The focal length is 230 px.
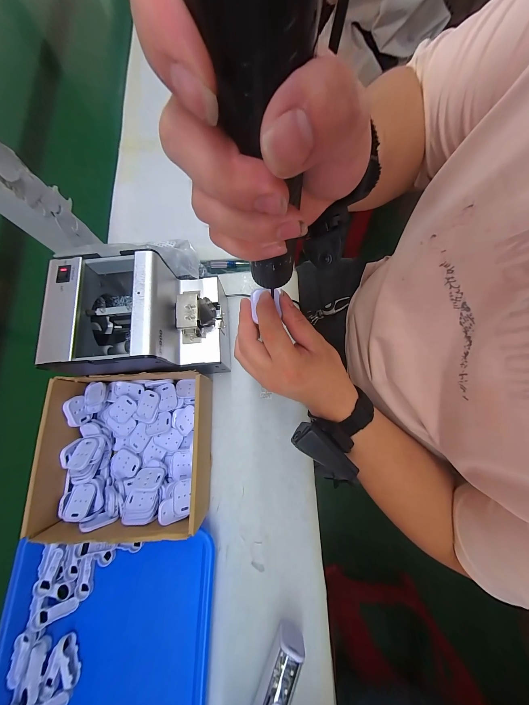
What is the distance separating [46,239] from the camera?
0.952 feet

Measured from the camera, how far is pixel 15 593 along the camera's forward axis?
0.292m

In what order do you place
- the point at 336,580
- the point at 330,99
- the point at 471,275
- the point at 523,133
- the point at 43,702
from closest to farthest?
the point at 330,99 < the point at 523,133 < the point at 471,275 < the point at 43,702 < the point at 336,580

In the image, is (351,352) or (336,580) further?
(336,580)

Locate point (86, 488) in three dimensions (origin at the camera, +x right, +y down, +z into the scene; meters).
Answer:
(-0.234, 0.178, 0.306)

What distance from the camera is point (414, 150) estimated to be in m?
0.237

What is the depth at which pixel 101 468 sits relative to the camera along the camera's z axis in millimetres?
326

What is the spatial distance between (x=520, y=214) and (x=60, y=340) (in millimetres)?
401

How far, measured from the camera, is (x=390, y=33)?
19.20 inches

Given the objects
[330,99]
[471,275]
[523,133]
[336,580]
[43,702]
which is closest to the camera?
[330,99]

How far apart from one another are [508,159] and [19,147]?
148.3 centimetres

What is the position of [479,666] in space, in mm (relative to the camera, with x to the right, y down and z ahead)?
(862, 1262, 937)

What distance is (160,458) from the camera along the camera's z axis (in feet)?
1.072

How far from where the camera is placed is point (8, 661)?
27.4 centimetres

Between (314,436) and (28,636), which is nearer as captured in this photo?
(314,436)

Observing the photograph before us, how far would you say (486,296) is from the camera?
0.190 m

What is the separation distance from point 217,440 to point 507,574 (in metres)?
0.320

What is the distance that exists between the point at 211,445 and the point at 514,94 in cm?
43.3

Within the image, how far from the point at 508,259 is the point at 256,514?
0.379m

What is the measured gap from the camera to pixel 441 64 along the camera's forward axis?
205 mm

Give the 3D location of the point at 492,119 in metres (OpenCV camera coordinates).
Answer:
(0.161, -0.164, 0.165)

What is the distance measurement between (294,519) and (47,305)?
39.5cm

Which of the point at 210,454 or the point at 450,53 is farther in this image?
the point at 210,454
